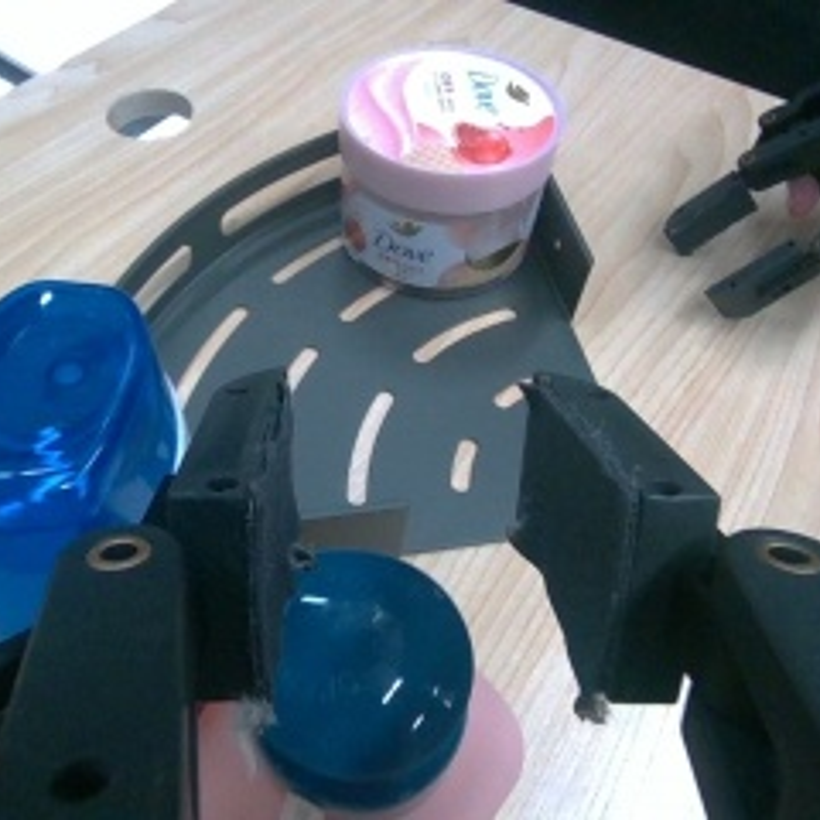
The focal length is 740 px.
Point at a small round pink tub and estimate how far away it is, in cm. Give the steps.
Pixel: (449, 111)
Endpoints: (449, 49), (449, 292)
Span in the image = 292 - 49 = 243 px
Actual span ~ 11.2 cm
Distance = focal length * actual span / span in the image = 740 * 11.2 / 243 = 34.1 cm
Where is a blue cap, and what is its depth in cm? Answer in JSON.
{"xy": [374, 671], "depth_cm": 11.1}
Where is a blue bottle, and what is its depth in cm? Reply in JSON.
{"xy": [46, 435], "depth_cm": 10.6}
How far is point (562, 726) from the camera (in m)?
0.239
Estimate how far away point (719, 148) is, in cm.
42.3
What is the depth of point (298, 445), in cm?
30.0
